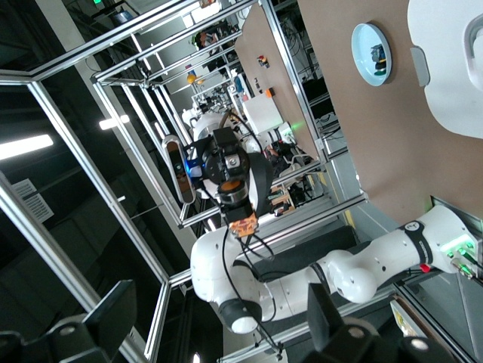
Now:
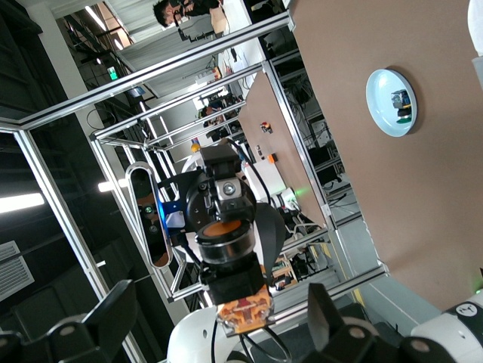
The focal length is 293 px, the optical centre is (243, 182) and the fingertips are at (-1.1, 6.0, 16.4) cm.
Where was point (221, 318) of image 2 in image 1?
[231, 230]
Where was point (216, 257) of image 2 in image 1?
[228, 200]
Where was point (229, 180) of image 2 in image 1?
[233, 156]
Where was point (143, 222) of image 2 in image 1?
[176, 176]
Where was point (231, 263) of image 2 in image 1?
[236, 203]
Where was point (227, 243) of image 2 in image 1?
[233, 193]
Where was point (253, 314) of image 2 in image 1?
[247, 227]
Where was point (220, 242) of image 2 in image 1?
[230, 193]
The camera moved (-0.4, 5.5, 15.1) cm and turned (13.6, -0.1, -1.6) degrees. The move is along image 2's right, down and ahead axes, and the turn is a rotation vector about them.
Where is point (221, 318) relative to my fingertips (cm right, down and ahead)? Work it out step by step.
In image 1: (231, 230)
Lens distortion: small, but the point shifts too little to triangulate reliably
Depth by eye ≈ 19.1 cm
Right of the camera = (x − centre x) × depth / focal length = (221 − 243) × 19.1 / 293 = -1.4 cm
Down from the camera = (y − centre y) × depth / focal length = (318 − 182) × 19.1 / 293 = 8.9 cm
From the fingertips = (right, down, depth) − fingertips = (-1.4, 8.9, 19.1) − (-1.1, 6.0, 16.4) = (-0.3, 2.9, 2.7) cm
Between the fingers? no
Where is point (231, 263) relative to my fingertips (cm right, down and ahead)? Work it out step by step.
In image 1: (236, 203)
Lens distortion: small
Corrected for the turn = (236, 203) rotated by (-13.6, 0.1, 1.6) degrees = (235, 275)
Shift in y = 275 − 263 = 12 px
Pixels from centre = 275 − 182 = 93 px
Depth = (focal length × move down − pixels from centre × move ahead) / shift = (293 × 5.5 − 93 × 15.1) / 12 = (1611.5 − 1404.3) / 12 = 207.2 / 12 = 17.3 cm
Right of the camera = (x − centre x) × depth / focal length = (231 − 243) × 17.3 / 293 = -0.7 cm
Down from the camera = (y − centre y) × depth / focal length = (263 − 182) × 17.3 / 293 = 4.8 cm
From the fingertips = (right, down, depth) − fingertips = (-0.7, 4.8, 17.3) − (-1.1, 6.0, 16.4) = (0.4, -1.2, 0.9) cm
Between the fingers? maybe
